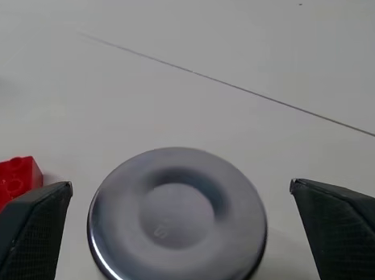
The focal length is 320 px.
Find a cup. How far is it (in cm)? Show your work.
Pixel: (177, 246)
Edge pixels: (91, 251), (263, 251)
Apparent size = 263 - 91 = 172 px
Real size: about 4.7 cm
Distance from the camera = focal length * real size / apparent size = 320 * 4.7 / 172 = 8.7 cm
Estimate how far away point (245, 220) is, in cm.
8.9
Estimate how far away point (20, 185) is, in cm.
16.0
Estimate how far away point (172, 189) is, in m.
0.09
